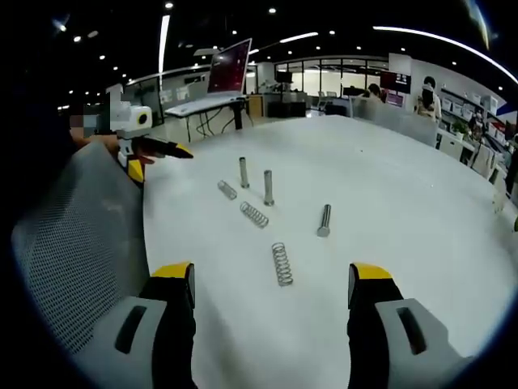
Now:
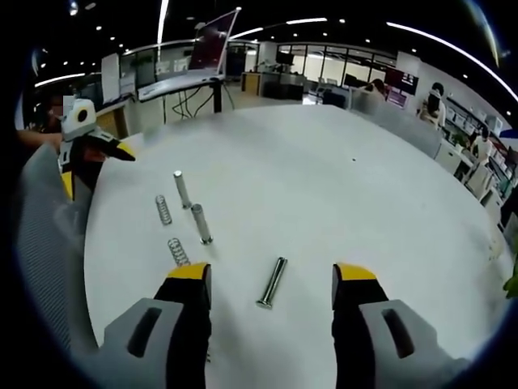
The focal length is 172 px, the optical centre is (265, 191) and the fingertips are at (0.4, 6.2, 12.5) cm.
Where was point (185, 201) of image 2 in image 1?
[245, 182]
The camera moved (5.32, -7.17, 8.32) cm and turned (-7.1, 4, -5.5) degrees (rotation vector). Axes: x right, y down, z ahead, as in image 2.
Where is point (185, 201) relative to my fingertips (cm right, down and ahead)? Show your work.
Match in image 1: (245, 182)
Lens distortion: too large to triangulate
Depth by eye ≈ 22.3 cm
Right of the camera ≈ -11.2 cm
Down from the camera ≈ 1.4 cm
From the fingertips = (right, down, depth) − fingertips = (-11.2, 1.4, 22.3) − (0.4, 6.2, 12.5) = (-11.6, -4.8, 9.8) cm
Between the fingers? no
